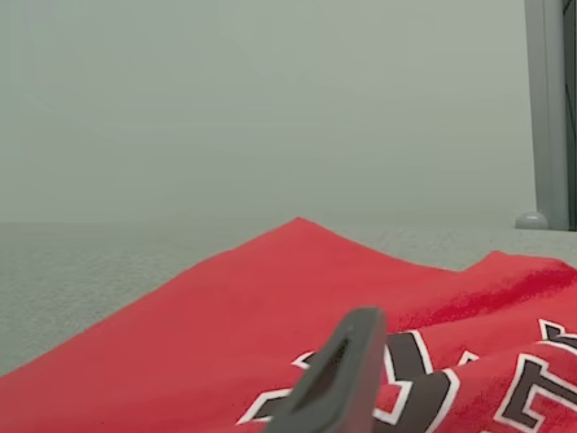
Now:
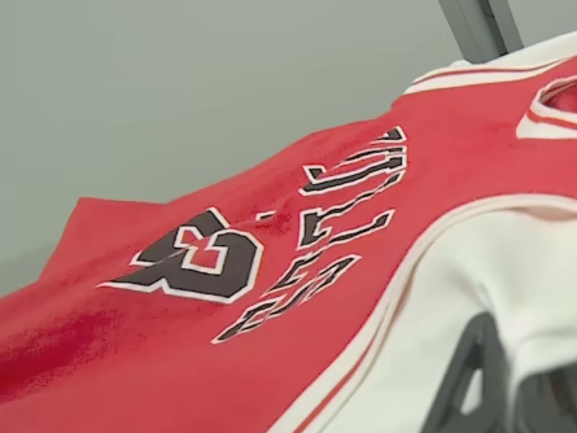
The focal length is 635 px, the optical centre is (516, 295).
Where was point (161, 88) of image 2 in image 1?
[233, 101]
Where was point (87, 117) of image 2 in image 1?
[146, 101]
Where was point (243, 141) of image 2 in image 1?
[292, 175]
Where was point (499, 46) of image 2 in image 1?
[571, 173]
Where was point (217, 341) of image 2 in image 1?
out of view
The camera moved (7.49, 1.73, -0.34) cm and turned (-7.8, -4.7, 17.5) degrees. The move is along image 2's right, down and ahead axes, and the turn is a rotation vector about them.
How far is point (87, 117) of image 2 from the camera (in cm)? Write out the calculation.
Match in image 1: (146, 101)
Lens distortion: too large to triangulate
Estimated depth ≈ 74.4 cm
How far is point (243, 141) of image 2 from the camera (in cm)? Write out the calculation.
Match in image 1: (292, 175)
Lens distortion: small
Without the rotation = (292, 175) rotated by (7.8, 4.7, -17.5) degrees = (305, 155)
Parallax in x = 305 − 243 = 62 px
Pixels from centre = 305 − 516 = -211 px
Depth = (focal length × move right − pixels from centre × move ahead) / parallax = (635 × 7.49 − (-211) × (-0.34)) / 62 = (4756.15 − 71.74) / 62 = 4684.41 / 62 = 75.6 cm
